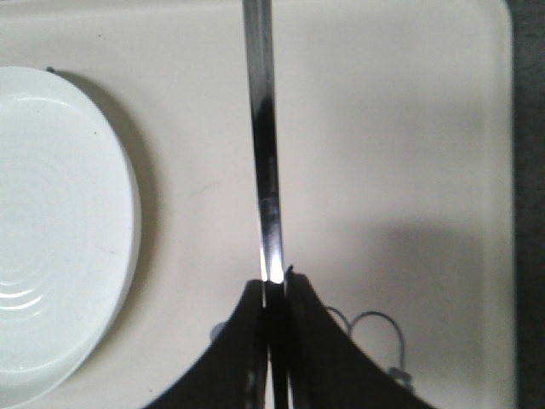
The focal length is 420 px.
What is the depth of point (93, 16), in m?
0.248
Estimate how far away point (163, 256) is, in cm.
21.8
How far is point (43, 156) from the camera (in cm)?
24.4
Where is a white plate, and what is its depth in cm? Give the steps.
Position in the image: (71, 221)
Edges: (69, 83), (69, 374)
Span in the image = 374 - 83 = 291 px
Physical span ~ 15.0 cm
Distance from the camera = focal length * physical span / span in the image = 420 * 15.0 / 291 = 21.6 cm
